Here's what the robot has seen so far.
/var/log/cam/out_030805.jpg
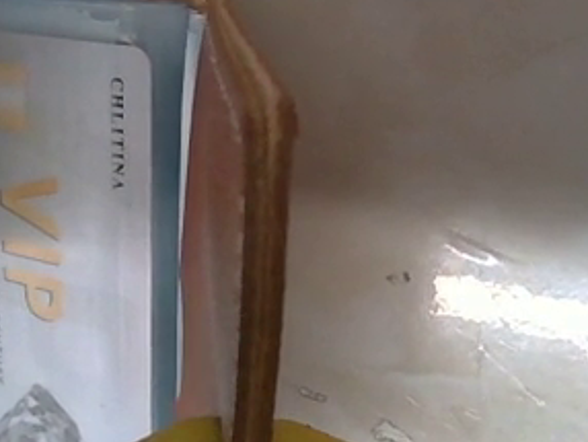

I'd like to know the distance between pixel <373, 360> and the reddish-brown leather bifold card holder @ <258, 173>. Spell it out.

nine centimetres

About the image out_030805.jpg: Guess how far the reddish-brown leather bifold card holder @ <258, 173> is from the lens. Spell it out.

six centimetres

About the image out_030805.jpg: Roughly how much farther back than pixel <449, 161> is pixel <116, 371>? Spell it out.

three centimetres

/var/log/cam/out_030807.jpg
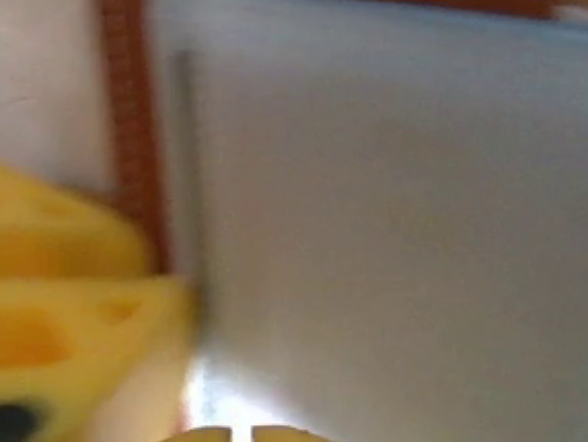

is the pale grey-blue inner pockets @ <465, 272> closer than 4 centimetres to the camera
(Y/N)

N

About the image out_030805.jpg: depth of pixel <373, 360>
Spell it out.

fifteen centimetres

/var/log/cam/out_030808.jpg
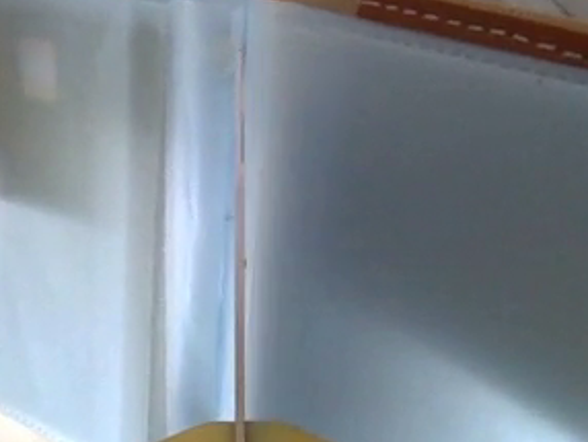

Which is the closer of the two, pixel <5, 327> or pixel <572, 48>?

pixel <572, 48>

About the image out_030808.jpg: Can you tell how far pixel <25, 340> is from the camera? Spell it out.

sixteen centimetres

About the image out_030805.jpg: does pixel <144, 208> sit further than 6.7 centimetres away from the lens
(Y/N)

Y

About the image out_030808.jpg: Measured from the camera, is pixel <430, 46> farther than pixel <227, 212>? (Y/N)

N

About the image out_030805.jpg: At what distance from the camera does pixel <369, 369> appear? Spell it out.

fifteen centimetres

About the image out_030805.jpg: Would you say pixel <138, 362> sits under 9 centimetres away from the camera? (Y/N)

N

